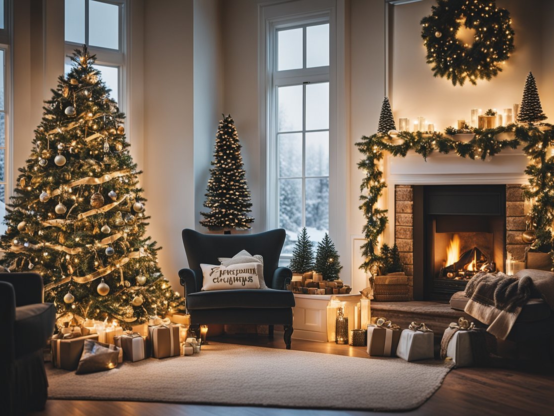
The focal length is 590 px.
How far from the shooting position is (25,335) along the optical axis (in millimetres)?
3277

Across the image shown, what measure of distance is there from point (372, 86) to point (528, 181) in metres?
1.78

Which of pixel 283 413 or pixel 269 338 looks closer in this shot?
pixel 283 413

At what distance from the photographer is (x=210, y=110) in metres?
6.45

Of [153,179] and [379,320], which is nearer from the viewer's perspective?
[379,320]

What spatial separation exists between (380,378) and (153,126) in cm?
376

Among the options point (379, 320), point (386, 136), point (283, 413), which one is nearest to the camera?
point (283, 413)

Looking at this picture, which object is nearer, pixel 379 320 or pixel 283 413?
pixel 283 413

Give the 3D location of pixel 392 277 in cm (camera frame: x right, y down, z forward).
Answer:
(111, 66, 565)

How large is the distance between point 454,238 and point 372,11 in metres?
2.45

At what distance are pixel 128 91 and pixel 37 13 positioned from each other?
1.16m

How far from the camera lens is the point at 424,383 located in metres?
3.86

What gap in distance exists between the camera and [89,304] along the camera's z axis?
16.1 ft

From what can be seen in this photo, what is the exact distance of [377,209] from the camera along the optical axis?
19.1ft

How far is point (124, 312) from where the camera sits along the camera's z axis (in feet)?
16.4

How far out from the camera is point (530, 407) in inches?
134

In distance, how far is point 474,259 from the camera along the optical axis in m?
5.80

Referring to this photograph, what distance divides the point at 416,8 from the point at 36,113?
151 inches

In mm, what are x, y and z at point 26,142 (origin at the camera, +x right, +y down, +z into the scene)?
(-2398, -623, 5644)

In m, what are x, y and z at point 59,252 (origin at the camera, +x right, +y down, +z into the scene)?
(-1.79, 0.36, 4.86)

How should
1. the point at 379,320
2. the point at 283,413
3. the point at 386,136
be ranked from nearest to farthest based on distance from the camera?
1. the point at 283,413
2. the point at 379,320
3. the point at 386,136

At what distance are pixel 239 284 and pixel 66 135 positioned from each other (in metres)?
1.93

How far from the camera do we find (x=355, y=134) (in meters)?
6.10
